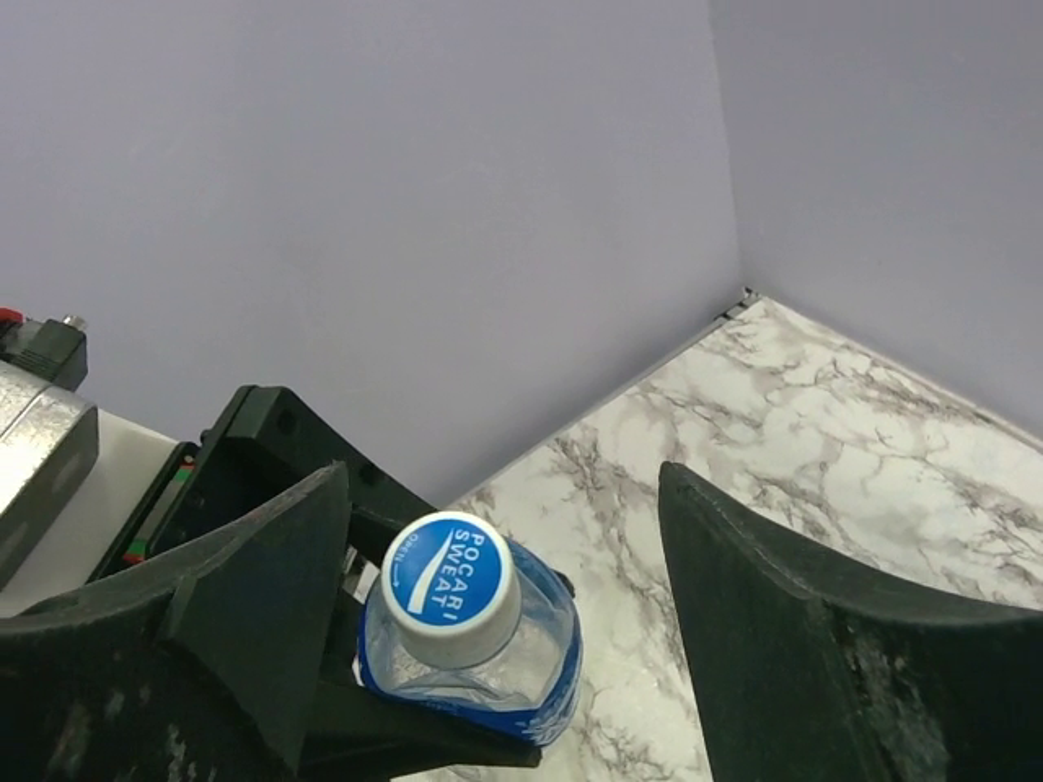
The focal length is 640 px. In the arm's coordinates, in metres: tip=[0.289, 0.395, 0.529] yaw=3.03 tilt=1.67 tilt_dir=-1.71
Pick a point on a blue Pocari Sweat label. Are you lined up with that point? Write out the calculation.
Blue Pocari Sweat label: pixel (447, 569)
Where the gripper would land if lowered vertically: (563, 596)
Offset right in the picture: about -0.014 m
Offset up in the picture: about -0.020 m, ignoring height (the point only appears above the landing spot because of the viewpoint)
Picture right, in the arm's axes = (cos(yaw), sin(yaw)) = (cos(3.03), sin(3.03)) = (-0.994, 0.111)
Picture up, in the arm's axes = (-sin(yaw), cos(yaw)) = (-0.111, -0.994)
Move = offset right * picture right + offset up * picture up = -0.014 * (-0.994, 0.111) + (-0.020) * (-0.111, -0.994) = (0.016, 0.018) m
New position = tip + move = (0.289, 0.395) + (0.016, 0.018) = (0.305, 0.413) m
Distance to move = sqrt(0.016^2 + 0.018^2) = 0.024 m
Lined up (within 0.02 m)? 0.024 >= 0.02, so no
